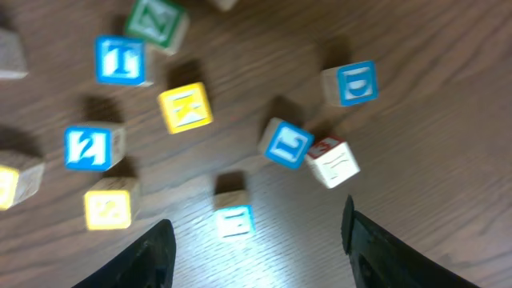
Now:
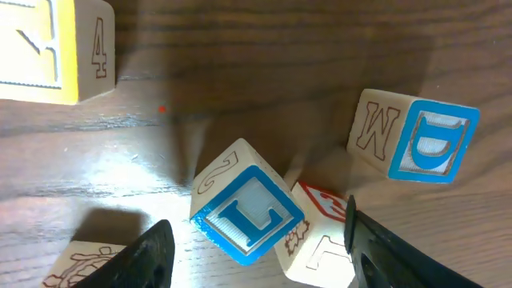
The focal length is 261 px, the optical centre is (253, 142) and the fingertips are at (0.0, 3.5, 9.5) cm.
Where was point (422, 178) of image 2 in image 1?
[361, 100]
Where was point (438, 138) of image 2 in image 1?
[358, 80]
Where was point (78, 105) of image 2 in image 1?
[211, 122]
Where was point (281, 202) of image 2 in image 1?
[300, 133]
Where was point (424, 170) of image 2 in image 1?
[359, 96]
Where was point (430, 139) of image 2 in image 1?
[355, 82]
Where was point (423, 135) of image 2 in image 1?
[350, 81]
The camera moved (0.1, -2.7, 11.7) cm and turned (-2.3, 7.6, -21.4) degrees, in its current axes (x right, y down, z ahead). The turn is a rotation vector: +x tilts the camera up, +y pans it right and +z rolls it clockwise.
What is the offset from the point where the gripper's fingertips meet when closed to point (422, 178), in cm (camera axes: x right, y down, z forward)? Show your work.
Same point in image 1: (361, 100)
Lens distortion: small
Without the rotation = (361, 100) rotated by (2.3, -7.6, 21.4) degrees = (333, 126)
Parallax in x = 333 - 422 = -89 px
Pixels from centre = 333 - 253 = 80 px
Depth = (focal length * move right - pixels from centre * move ahead) / parallax = (261 * 0.1 - 80 * 11.7) / (-89) = (26.1 - 936) / (-89) = -909.9 / (-89) = 10.2 cm
Right of the camera = (x - centre x) * depth / focal length = (422 - 253) * 10.2 / 261 = 6.6 cm
Down from the camera = (y - centre y) * depth / focal length = (178 - 142) * 10.2 / 261 = 1.4 cm
From the fingertips = (right, down, depth) - fingertips = (6.6, 1.4, 10.2) - (0.0, 3.5, 9.5) = (6.6, -2.1, 0.7) cm
Between the fingers? no
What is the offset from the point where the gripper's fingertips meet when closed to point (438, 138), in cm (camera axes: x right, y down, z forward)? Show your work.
Same point in image 1: (358, 80)
Lens distortion: small
Without the rotation = (358, 80) rotated by (2.3, -7.6, 21.4) degrees = (337, 107)
Parallax in x = 337 - 438 = -101 px
Pixels from centre = 337 - 253 = 84 px
Depth = (focal length * move right - pixels from centre * move ahead) / parallax = (261 * 0.1 - 84 * 11.7) / (-101) = (26.1 - 982.8) / (-101) = -956.7 / (-101) = 9.5 cm
Right of the camera = (x - centre x) * depth / focal length = (438 - 253) * 9.5 / 261 = 6.7 cm
Down from the camera = (y - centre y) * depth / focal length = (138 - 142) * 9.5 / 261 = -0.1 cm
From the fingertips = (right, down, depth) - fingertips = (6.7, -0.1, 9.5) - (0.0, 3.5, 9.5) = (6.7, -3.6, 0.0) cm
Between the fingers? no
